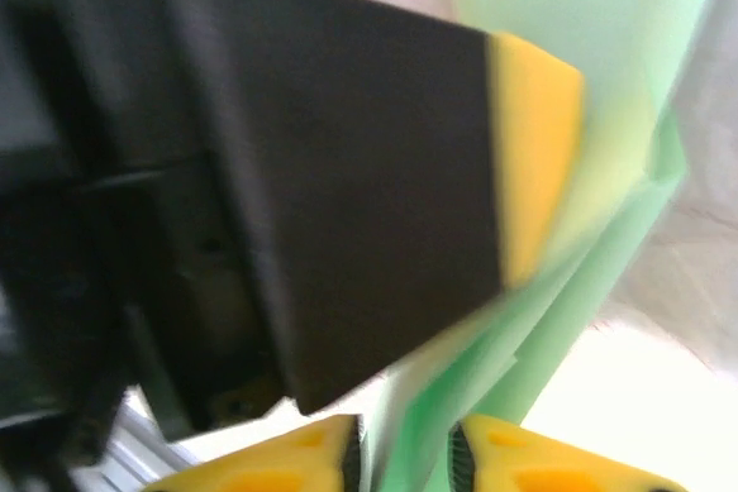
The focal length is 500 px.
1. How far does the hand have to reach forward to get level with the mint-green paper at (614, 9)? Measure in centimeters. Digits only.
4.3
2. My hand camera: how far up or down to the mint-green paper at (614, 9) from my aim? Measure in centimeters. Digits only. Count down as positive.
-7.2
3. Does reaching the mint-green paper at (614, 9) mean moving the hand left or right?
right
